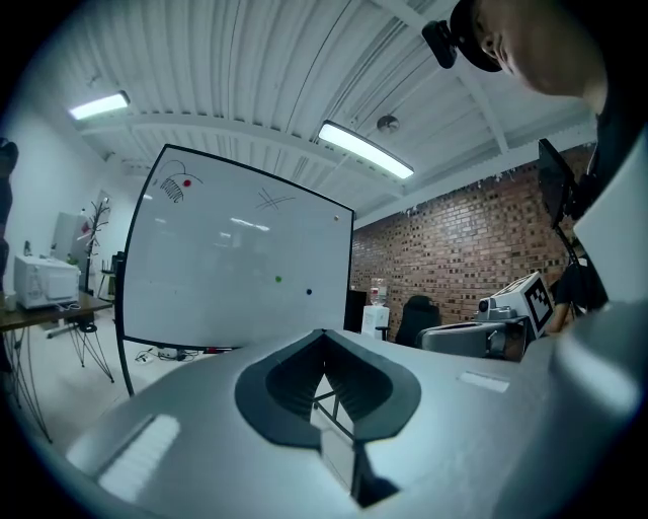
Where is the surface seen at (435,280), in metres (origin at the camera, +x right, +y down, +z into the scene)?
(1.472, 0.302, 1.750)

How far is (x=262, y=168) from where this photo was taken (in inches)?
89.89

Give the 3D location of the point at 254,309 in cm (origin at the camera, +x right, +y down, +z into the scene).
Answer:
(-32.4, 24.3, 65.5)

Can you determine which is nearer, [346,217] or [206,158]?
[206,158]

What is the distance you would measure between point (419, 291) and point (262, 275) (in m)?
2.102

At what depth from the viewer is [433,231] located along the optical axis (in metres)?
1.866

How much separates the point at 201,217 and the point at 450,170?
9.091 ft

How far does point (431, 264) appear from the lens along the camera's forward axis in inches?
72.44

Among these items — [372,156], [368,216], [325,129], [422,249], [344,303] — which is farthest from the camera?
[368,216]

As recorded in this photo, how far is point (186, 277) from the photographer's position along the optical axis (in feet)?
1.646

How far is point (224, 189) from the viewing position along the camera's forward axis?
1.985 feet

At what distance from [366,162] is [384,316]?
2.380 meters

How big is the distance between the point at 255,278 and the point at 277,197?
1.417 ft

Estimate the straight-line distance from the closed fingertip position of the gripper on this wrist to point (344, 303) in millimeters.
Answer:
909

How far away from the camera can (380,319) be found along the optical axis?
2.164m

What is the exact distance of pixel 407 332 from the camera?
1740 millimetres

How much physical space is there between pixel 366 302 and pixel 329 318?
203.1 cm

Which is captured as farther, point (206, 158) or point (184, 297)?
point (206, 158)

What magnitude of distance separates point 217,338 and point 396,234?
107.18 inches

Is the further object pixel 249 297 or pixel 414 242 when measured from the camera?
pixel 414 242

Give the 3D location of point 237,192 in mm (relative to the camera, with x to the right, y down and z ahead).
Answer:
(-415, -313, 642)

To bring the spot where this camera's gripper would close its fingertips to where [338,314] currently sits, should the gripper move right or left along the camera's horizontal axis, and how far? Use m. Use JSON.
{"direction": "right", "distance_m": 0.083}

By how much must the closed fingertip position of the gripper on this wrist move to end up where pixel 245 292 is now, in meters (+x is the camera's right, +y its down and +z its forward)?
(-0.365, 0.105, 0.529)

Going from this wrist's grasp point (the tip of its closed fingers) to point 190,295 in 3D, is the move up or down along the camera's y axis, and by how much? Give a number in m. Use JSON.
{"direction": "down", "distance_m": 0.104}

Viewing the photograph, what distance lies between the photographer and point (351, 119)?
1.344 m

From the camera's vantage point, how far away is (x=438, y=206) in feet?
5.950

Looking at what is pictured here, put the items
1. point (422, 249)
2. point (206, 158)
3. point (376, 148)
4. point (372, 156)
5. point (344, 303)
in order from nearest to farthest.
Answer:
point (206, 158) → point (344, 303) → point (376, 148) → point (372, 156) → point (422, 249)
